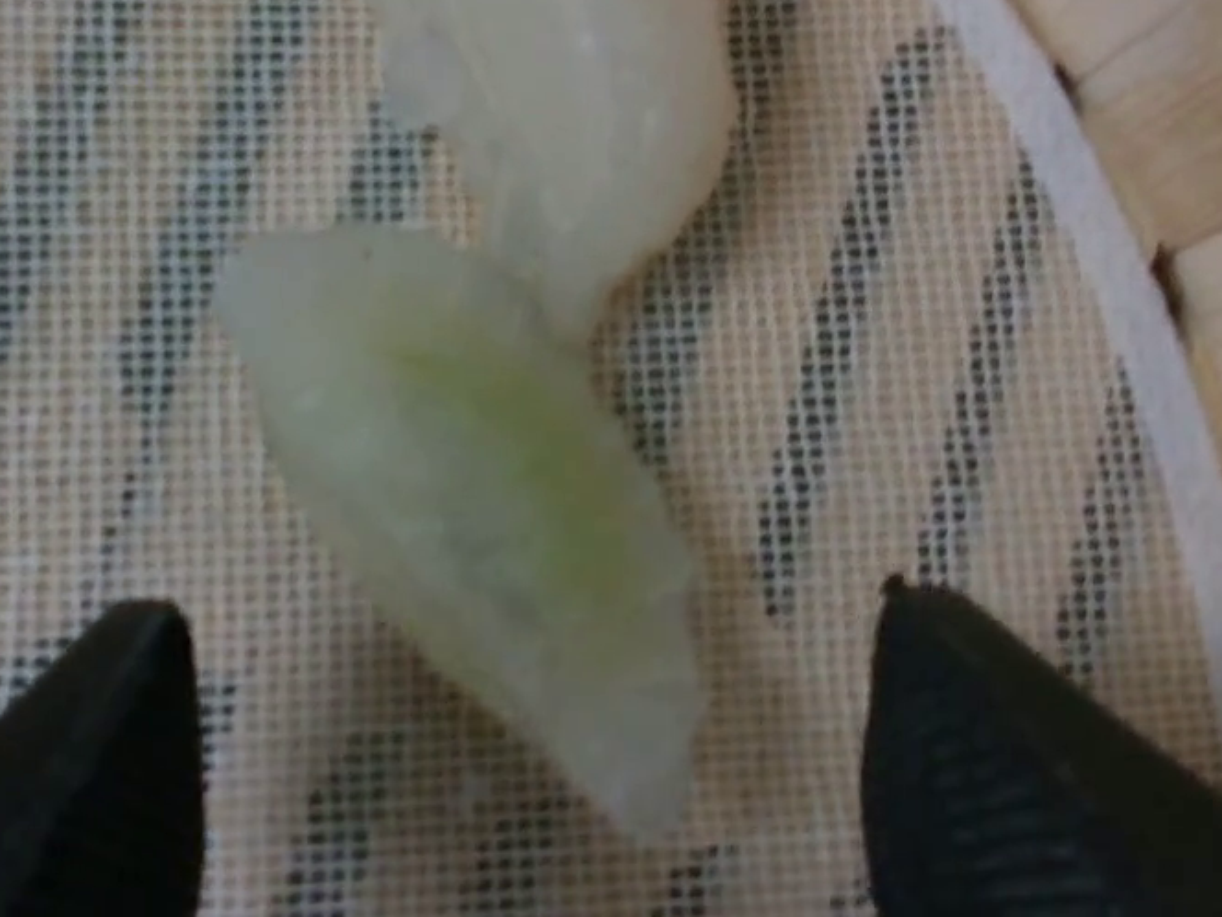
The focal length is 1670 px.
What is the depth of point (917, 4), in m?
0.147
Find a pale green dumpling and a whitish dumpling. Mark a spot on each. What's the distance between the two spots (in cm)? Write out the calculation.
Pale green dumpling: pixel (464, 477), depth ≈ 13.5 cm
Whitish dumpling: pixel (541, 35), depth ≈ 14.2 cm
Offset across the image ≈ 3.7 cm
Depth offset = 14.2 - 13.5 = 0.7 cm
Distance = √(offset across the image² + depth offset²) = √(3.7² + 0.7²) = 3.8 cm
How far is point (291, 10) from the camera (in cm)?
14.3
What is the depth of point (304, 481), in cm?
13.4
